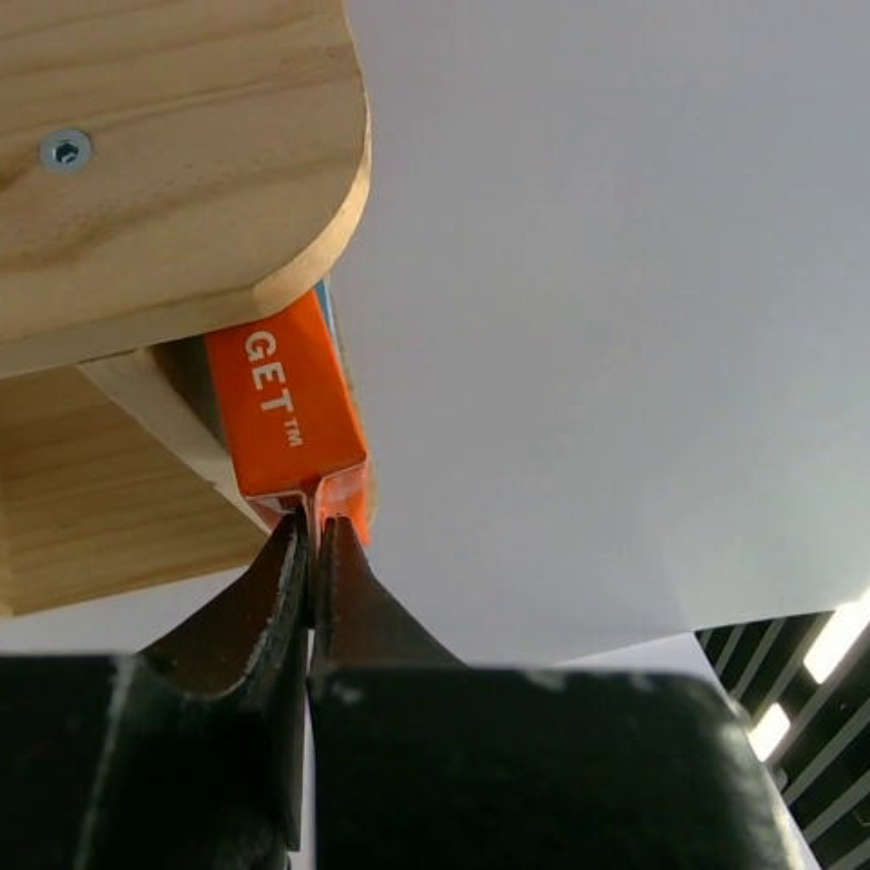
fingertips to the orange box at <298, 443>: 2.2 centimetres
